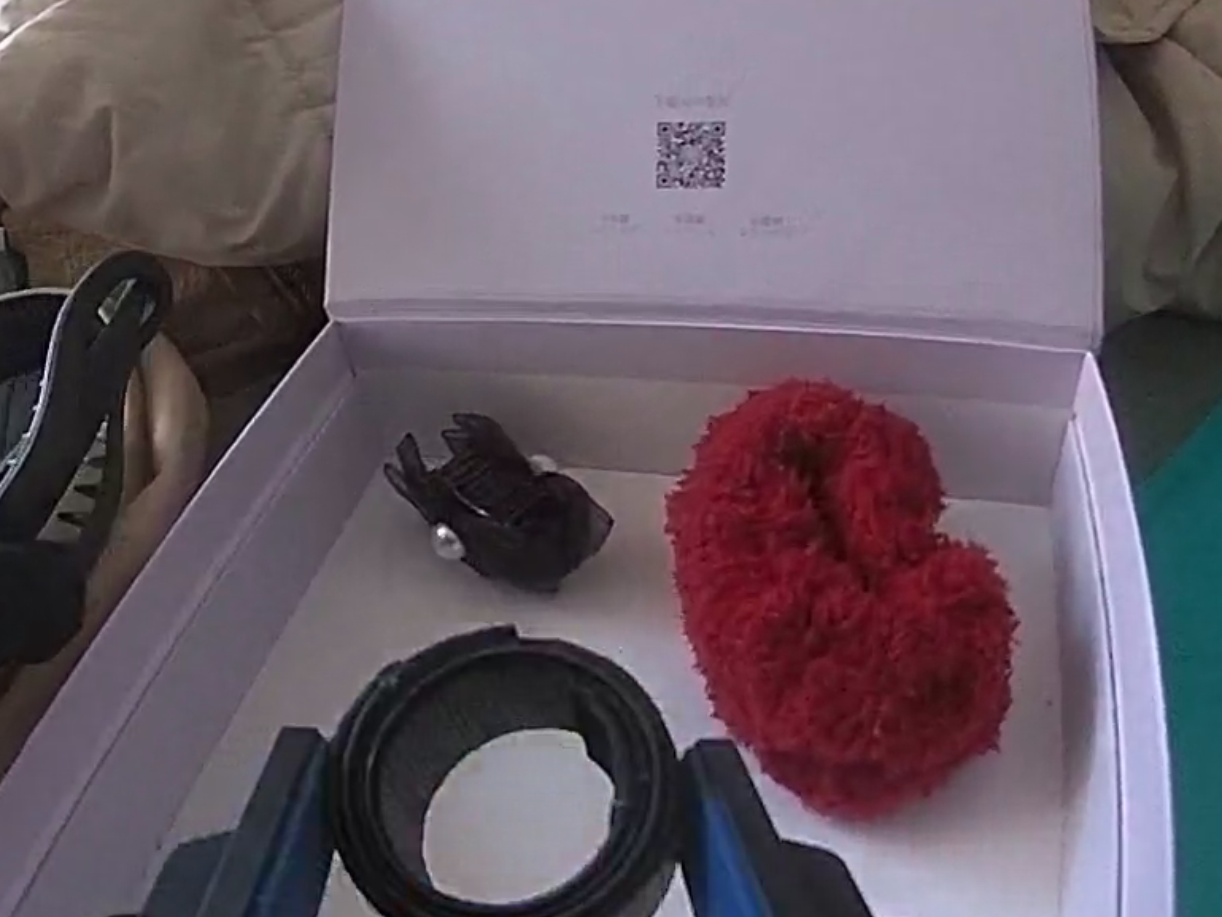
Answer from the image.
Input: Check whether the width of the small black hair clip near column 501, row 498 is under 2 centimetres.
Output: No
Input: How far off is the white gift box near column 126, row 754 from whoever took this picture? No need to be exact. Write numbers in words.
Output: Twenty-two centimetres
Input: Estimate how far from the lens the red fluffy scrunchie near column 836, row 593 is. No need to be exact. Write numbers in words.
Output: Nineteen centimetres
